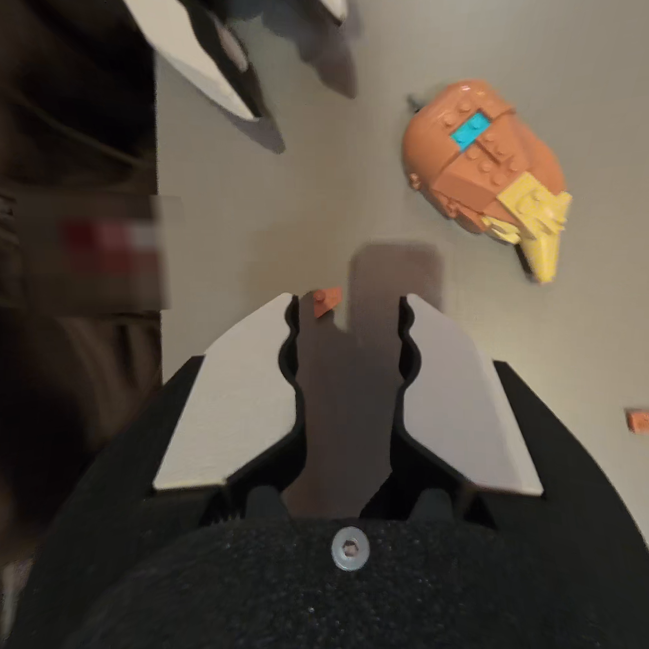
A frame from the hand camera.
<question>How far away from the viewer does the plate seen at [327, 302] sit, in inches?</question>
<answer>7.1</answer>
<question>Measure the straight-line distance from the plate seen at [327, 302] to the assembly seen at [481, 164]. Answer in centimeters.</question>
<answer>9.8</answer>
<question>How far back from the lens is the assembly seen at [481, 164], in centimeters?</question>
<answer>13.5</answer>
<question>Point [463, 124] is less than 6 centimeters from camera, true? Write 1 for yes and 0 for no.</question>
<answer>0</answer>
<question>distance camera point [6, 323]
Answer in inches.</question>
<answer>7.8</answer>
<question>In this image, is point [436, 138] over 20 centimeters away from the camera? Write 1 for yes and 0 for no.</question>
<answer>0</answer>
